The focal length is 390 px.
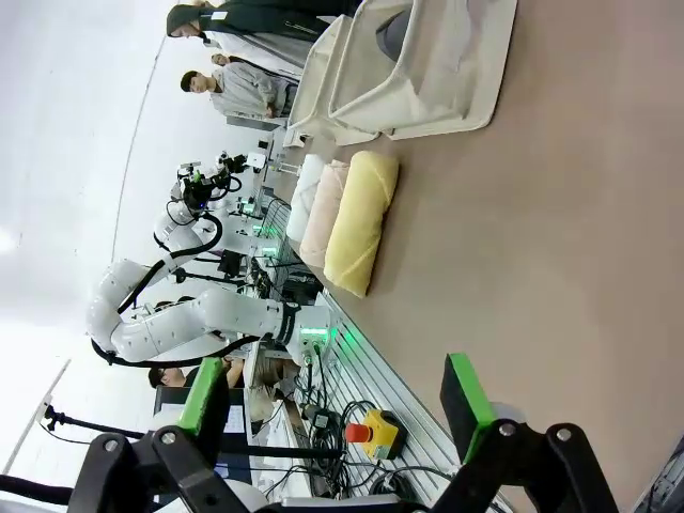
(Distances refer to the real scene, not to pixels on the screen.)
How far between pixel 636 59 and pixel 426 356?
1.245ft

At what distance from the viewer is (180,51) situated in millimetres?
4318

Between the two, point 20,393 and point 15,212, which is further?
point 15,212

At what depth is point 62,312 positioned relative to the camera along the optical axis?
4.282m

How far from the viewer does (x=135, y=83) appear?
412.4 centimetres

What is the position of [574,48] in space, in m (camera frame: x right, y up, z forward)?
(0.223, 0.207, 0.284)

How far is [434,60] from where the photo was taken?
0.364m

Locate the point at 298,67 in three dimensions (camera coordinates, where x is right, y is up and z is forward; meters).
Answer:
(-0.264, 1.157, 2.078)

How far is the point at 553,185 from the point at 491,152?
10.6 centimetres

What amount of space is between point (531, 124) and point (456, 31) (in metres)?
0.138

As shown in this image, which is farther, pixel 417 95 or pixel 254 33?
pixel 254 33

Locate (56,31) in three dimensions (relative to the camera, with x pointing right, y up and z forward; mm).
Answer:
(-3803, 3075, 3392)

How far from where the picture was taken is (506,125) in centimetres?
37.4

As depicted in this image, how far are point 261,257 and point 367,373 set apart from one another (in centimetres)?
141.0

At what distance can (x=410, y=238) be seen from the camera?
527mm

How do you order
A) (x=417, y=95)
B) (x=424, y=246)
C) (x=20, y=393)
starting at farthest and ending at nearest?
(x=20, y=393)
(x=424, y=246)
(x=417, y=95)

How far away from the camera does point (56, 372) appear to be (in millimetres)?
3723

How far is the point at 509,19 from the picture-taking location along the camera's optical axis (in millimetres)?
368

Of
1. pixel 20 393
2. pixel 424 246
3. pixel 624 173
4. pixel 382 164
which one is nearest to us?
pixel 624 173

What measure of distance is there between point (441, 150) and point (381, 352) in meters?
0.292

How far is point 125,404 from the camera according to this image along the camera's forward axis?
147.12 inches

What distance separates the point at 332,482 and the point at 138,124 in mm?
4882

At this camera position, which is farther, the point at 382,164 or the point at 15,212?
the point at 15,212
